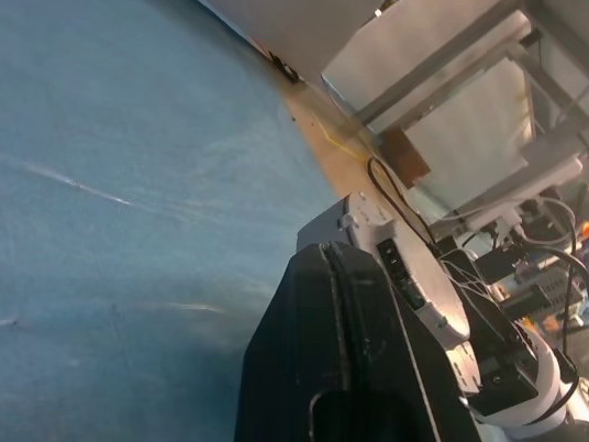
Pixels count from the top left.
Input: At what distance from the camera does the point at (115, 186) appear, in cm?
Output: Roughly 21 cm.
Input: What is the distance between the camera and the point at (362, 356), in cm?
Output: Roughly 6 cm.
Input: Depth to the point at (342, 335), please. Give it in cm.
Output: Roughly 7 cm.
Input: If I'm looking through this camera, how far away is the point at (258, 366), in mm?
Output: Roughly 66 mm.
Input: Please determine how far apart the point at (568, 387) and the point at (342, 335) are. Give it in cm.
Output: Roughly 27 cm.
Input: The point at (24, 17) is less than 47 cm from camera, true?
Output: Yes.
